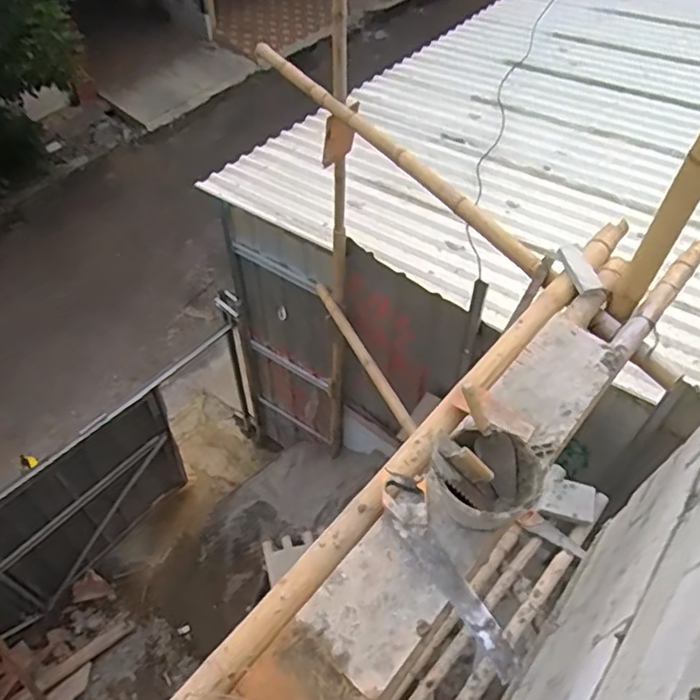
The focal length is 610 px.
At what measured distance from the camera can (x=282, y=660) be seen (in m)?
1.273

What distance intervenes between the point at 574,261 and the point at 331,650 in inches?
54.47

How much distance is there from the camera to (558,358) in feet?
5.788

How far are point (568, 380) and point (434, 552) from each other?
0.657m

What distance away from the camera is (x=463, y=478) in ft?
4.574

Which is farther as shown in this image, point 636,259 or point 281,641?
point 636,259

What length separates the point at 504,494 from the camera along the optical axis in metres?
1.468

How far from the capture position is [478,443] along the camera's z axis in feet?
4.842

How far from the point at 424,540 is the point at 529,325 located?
0.793 meters

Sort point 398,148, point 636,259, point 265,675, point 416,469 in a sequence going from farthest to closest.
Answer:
point 398,148
point 636,259
point 416,469
point 265,675

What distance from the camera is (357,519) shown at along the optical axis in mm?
1479

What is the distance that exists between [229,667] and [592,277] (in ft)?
5.021

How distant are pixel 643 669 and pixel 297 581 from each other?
0.726m

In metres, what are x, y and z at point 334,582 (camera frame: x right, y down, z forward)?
(-0.036, 0.523, 1.374)

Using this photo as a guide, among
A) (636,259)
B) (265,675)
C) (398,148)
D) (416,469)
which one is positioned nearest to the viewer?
(265,675)

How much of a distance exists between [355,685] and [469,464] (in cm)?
51.9

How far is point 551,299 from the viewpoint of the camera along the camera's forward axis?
192.3 cm

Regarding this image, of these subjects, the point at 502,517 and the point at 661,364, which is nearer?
the point at 502,517

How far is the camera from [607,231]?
2.079 metres

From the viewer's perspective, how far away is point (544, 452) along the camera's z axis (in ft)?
5.137

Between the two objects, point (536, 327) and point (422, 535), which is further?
point (536, 327)

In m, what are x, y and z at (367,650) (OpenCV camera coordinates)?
(0.037, 0.633, 1.284)

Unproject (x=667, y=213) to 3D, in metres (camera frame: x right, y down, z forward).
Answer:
(0.898, -0.385, 1.729)
